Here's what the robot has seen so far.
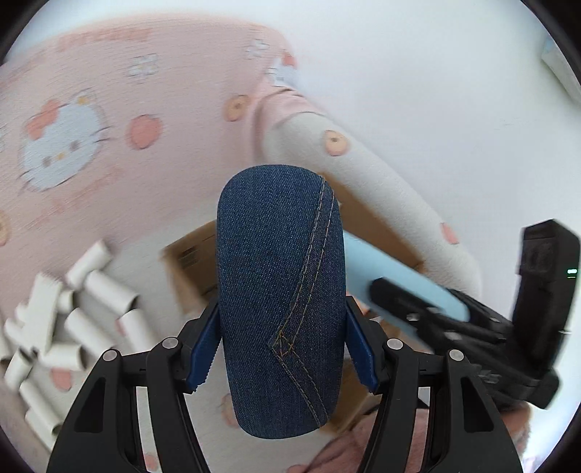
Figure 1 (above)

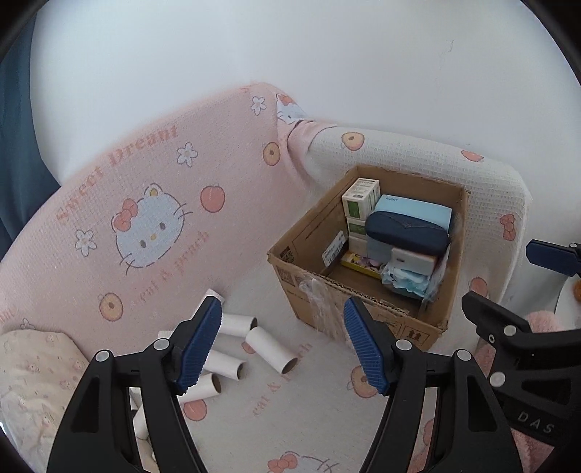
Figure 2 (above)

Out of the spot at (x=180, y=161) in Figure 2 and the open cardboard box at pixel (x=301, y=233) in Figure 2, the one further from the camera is the spot at (x=180, y=161) in Figure 2.
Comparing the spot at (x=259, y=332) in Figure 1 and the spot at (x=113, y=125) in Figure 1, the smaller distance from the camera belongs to the spot at (x=259, y=332) in Figure 1.
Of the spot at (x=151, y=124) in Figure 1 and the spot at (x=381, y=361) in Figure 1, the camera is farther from the spot at (x=151, y=124) in Figure 1.
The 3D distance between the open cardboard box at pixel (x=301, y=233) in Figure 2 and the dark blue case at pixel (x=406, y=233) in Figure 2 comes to 0.179 metres.
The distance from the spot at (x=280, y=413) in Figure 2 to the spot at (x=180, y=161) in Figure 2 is 0.553 metres.
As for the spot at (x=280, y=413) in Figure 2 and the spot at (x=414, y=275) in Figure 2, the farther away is the spot at (x=414, y=275) in Figure 2.
